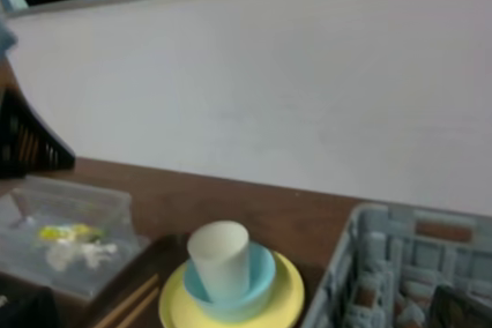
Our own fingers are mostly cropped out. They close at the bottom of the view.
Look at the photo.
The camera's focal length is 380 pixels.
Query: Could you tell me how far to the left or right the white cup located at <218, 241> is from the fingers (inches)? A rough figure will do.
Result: The side offset from the fingertips to the white cup located at <218, 241> works out to 1 inch left.
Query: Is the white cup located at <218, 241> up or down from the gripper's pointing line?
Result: For pointing at the white cup located at <218, 241>, the required vertical shift in the gripper's own frame is down.
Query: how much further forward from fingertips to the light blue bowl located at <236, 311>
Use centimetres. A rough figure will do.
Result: The approach-axis offset between the TCP and the light blue bowl located at <236, 311> is 26 centimetres.
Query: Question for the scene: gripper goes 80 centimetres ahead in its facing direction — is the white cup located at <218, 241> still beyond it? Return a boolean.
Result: False
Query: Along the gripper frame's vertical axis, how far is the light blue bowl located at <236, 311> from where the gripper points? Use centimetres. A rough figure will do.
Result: The up/down move of the end effector in its own frame that lines it up with the light blue bowl located at <236, 311> is 24 centimetres down.
